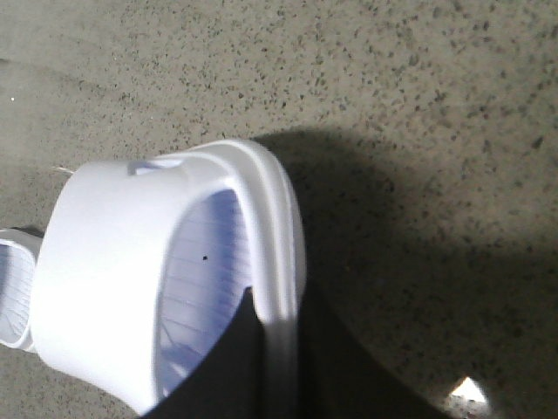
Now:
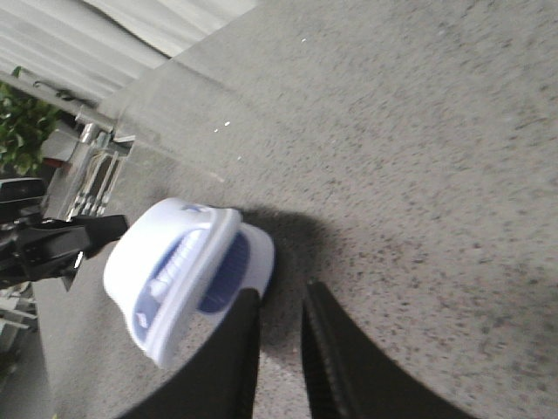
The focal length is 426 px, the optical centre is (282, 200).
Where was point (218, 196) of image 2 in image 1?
[30, 164]
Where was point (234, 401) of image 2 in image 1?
on the gripper
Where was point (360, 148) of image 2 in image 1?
[138, 54]
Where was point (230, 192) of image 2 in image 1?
[40, 154]
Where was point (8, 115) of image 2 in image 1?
out of view
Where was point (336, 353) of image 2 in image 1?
on the gripper
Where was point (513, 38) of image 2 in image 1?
out of view
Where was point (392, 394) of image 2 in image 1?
on the gripper
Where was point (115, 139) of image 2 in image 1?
out of view
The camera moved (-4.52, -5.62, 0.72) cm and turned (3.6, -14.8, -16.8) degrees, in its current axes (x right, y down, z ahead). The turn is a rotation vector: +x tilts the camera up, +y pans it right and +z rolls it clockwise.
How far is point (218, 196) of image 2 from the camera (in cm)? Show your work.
In image 1: (30, 164)
Lens distortion: small
Corrected for the turn = (30, 164) rotated by (-3.6, 14.8, 16.8) degrees = (176, 144)
Parallax in y = 144 − 196 = -52 px
Pixels from centre = 144 − 200 = -56 px
Depth = (focal length × move down − pixels from centre × move ahead) / parallax = (426 × (-5.62) − (-56) × 0.72) / (-52) = (-2394.12 − (-40.32)) / (-52) = -2353.8 / (-52) = 45.3 cm
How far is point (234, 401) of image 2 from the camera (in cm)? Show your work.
In image 1: it moves with the camera, so can't triangulate
Depth by eye ≈ 6.5 cm
